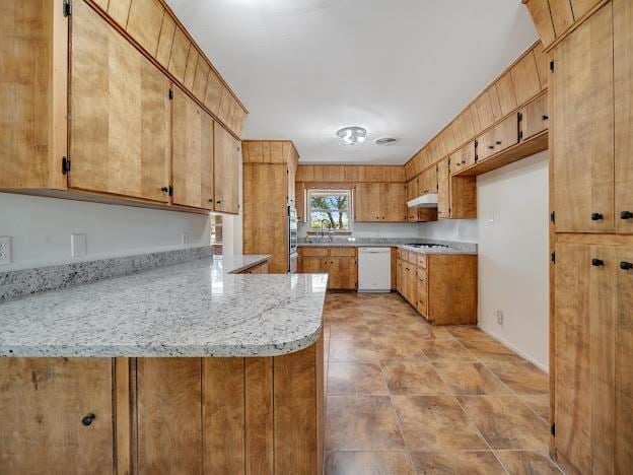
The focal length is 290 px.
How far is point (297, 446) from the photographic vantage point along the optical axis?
80 cm

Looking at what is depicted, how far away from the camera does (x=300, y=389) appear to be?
801 millimetres

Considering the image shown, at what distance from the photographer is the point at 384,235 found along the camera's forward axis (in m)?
5.79

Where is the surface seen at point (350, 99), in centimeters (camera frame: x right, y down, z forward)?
(33, -132, 274)

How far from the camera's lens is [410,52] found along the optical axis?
202cm

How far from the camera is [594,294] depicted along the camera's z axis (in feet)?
4.02

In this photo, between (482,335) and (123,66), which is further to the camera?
(482,335)

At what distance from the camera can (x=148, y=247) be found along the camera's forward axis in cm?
201

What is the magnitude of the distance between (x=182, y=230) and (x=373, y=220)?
149 inches

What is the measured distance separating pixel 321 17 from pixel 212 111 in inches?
42.7

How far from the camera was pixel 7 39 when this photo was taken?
3.28 ft

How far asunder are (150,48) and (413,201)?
3.95m

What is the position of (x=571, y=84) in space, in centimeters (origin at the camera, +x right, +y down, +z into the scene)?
(119, -71, 133)

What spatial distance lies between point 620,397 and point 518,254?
5.99ft

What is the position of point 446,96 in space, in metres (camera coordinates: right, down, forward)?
(1.23, -1.33, 2.70)

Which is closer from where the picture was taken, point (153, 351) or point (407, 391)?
point (153, 351)

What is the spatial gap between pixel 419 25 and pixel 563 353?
2.00m

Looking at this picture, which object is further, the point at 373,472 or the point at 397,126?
the point at 397,126

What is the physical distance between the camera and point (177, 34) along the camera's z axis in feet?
5.70

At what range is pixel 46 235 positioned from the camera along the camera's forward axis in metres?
1.30

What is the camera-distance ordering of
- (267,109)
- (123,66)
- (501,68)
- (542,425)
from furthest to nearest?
1. (267,109)
2. (501,68)
3. (542,425)
4. (123,66)

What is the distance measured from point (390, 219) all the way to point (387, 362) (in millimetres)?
3393

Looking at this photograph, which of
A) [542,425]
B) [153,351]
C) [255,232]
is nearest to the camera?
[153,351]
